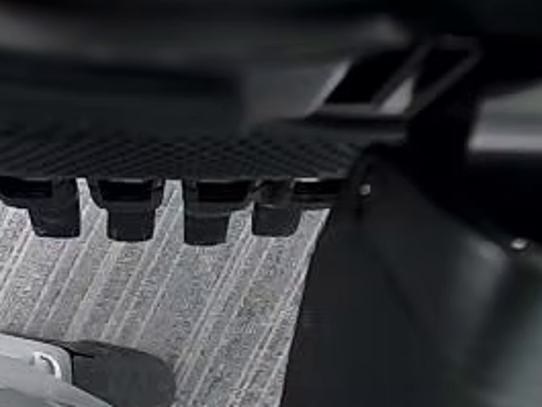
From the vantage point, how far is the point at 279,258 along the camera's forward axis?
25.36 inches

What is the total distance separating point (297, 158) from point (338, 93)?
0.014 m

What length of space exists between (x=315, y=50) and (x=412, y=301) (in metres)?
0.021

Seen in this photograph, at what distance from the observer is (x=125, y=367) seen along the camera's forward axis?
559mm

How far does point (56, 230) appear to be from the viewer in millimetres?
130

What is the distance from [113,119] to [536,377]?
0.043 meters

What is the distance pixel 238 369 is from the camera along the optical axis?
61.4cm

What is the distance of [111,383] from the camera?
0.544 meters

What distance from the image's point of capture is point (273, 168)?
0.081 meters

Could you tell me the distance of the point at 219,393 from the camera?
23.84 inches

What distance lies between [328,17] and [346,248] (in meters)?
0.022

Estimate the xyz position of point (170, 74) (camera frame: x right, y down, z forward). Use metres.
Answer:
(-0.008, -0.010, 0.053)

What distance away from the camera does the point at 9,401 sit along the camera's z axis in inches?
4.05

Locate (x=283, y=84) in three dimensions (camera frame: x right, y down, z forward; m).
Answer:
(0.001, -0.010, 0.057)

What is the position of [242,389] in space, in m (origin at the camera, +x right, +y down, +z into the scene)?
(-0.025, 0.192, 0.612)

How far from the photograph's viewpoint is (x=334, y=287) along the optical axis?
0.064m
